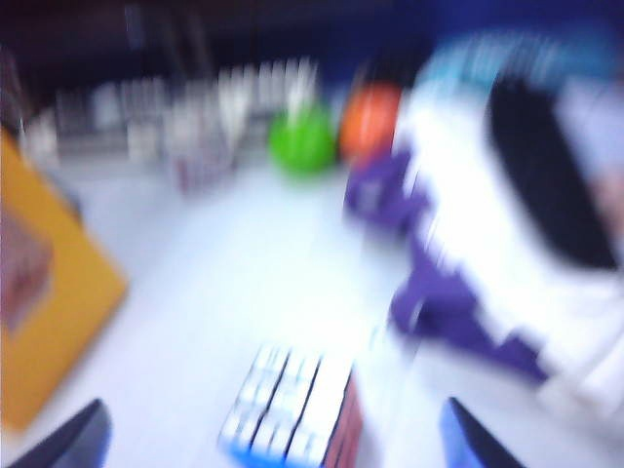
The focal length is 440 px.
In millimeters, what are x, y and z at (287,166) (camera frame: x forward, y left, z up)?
(481, 33, 72)

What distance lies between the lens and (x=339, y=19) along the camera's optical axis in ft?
2.004

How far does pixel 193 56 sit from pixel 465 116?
1.370ft

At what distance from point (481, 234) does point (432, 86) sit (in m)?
0.273

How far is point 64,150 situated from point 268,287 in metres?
0.448

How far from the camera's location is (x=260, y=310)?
1.220 ft

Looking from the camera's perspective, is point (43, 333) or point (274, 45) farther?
point (274, 45)

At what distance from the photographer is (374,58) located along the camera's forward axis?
637mm

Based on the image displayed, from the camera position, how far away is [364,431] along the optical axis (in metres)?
0.274

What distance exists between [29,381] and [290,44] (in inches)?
20.87

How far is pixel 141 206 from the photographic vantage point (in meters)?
0.555

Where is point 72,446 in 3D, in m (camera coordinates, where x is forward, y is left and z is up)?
(0.086, 0.047, -0.041)

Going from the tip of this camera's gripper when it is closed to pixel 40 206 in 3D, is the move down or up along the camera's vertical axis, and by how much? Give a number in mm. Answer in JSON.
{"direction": "up", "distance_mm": 57}

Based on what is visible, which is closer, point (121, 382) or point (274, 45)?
point (121, 382)

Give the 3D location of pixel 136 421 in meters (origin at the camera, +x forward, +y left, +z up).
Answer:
(0.311, 0.127, -0.132)

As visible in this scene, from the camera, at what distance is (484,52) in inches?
20.86

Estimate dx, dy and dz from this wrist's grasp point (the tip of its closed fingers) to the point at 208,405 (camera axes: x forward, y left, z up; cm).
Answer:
(21.4, 6.7, -8.3)

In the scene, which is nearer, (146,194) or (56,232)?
(56,232)

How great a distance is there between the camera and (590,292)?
27.5 centimetres

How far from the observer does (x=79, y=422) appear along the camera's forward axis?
0.307ft

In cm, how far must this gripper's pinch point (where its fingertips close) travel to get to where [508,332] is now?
20.8

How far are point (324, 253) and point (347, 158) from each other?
13.1cm

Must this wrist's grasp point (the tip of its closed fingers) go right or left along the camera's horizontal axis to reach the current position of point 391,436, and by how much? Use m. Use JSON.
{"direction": "right", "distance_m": 0.053}

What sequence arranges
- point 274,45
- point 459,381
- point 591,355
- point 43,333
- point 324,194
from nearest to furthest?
point 591,355
point 459,381
point 43,333
point 324,194
point 274,45

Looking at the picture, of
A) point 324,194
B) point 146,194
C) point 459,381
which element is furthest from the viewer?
point 146,194

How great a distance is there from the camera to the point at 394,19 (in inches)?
23.49

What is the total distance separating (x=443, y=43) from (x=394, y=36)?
0.218 feet
